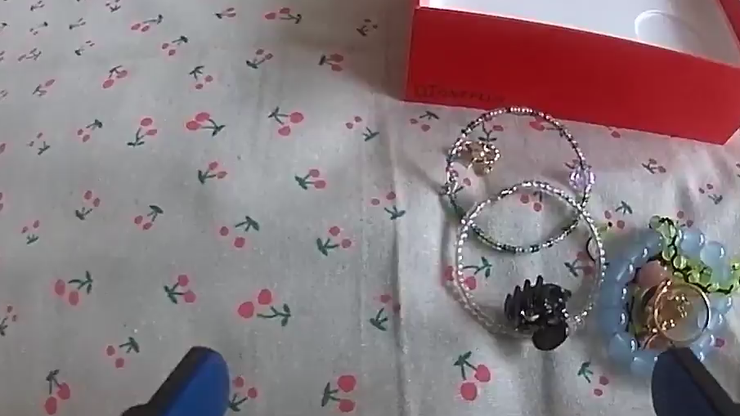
**Question:** What width must the gripper clear to close on the black hair clip (meters)? No need to be exact.
**Answer:** 0.03

**Question:** Depth of the open red box from the viewer (meters)? No need to be exact.
**Answer:** 0.21

**Question:** I'd like the distance from the camera to the black hair clip. In meters, please. No need to be exact.
**Answer:** 0.18

